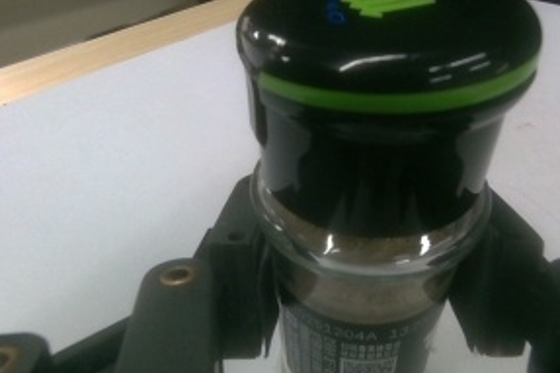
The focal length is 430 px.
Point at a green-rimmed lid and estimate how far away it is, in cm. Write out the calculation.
Location: (381, 41)
Opposite edges: (239, 41), (539, 41)
Apparent size = 539 − 239 = 300 px
Real size ≈ 3.5 cm
Distance = focal length × real size / apparent size = 430 × 3.5 / 300 = 5.0 cm
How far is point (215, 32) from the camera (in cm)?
33.0
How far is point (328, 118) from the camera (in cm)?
4.6
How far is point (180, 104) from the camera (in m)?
0.247
